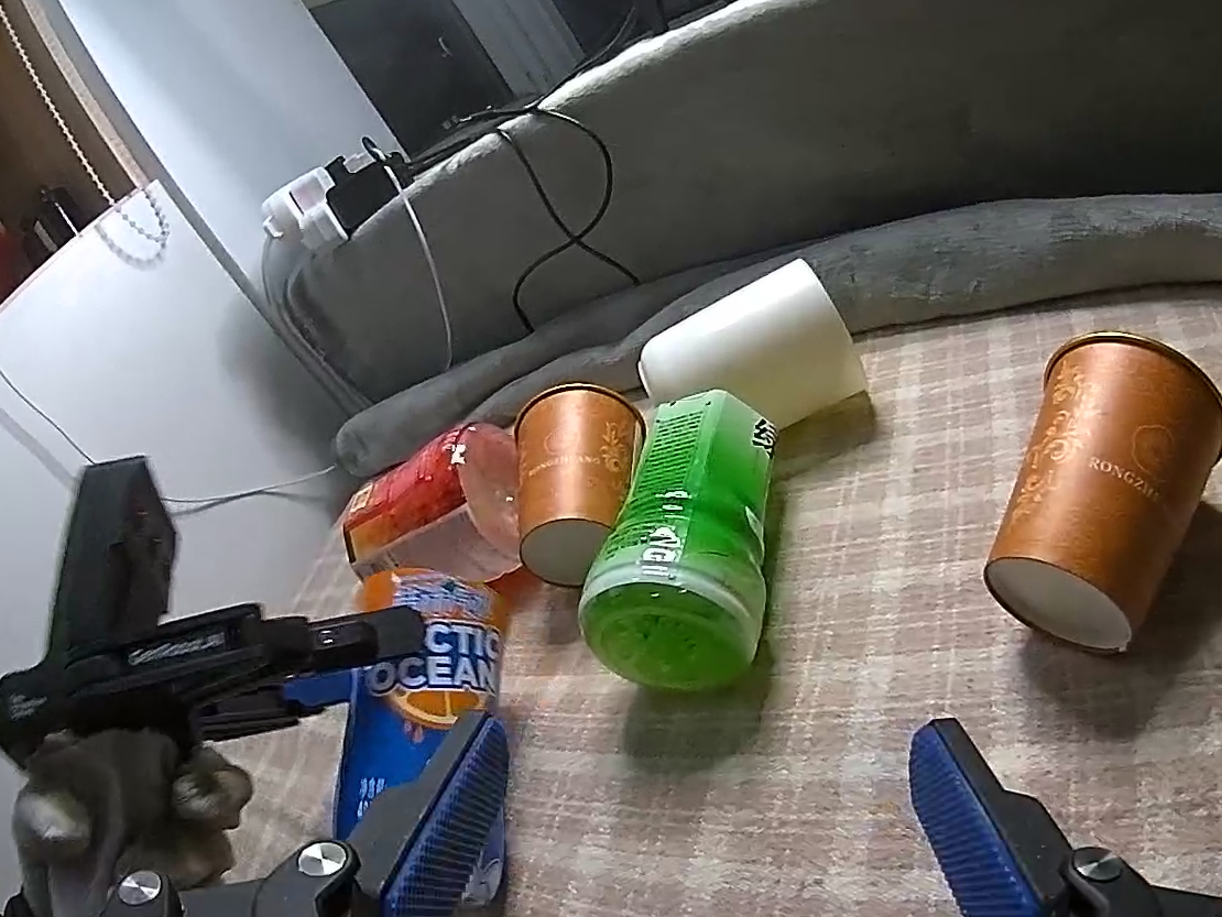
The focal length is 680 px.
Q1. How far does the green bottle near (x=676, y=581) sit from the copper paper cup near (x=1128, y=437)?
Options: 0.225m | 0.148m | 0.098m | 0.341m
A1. 0.148m

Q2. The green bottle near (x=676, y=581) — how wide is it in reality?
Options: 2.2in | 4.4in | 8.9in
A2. 2.2in

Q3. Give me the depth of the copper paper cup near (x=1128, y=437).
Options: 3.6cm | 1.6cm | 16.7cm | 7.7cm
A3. 16.7cm

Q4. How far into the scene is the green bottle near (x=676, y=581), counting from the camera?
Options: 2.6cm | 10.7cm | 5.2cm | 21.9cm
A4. 21.9cm

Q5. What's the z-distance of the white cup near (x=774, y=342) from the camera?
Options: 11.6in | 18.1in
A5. 11.6in

